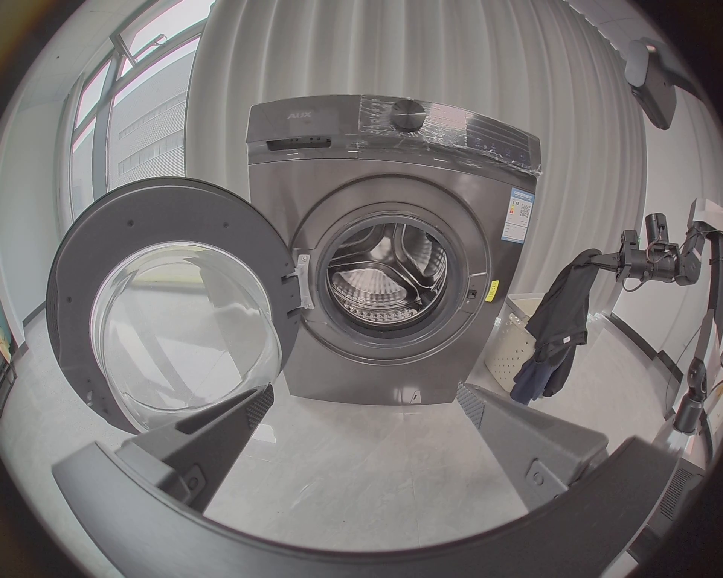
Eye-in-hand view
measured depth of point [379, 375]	53.4 cm
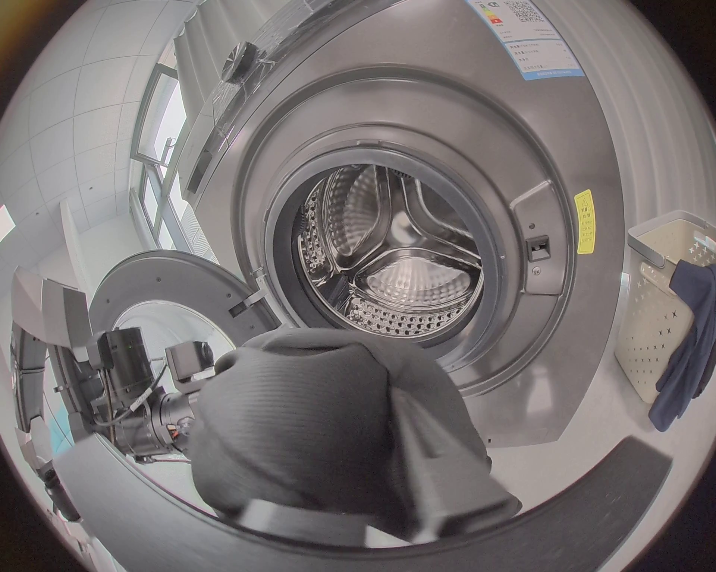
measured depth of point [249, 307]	29.7 cm
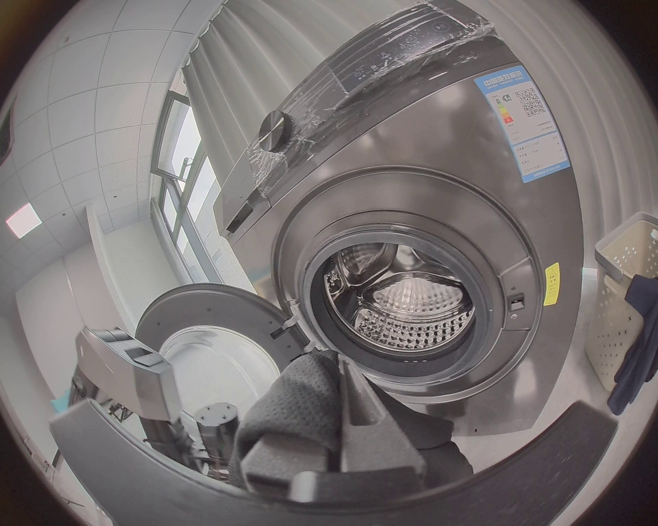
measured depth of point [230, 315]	31.6 cm
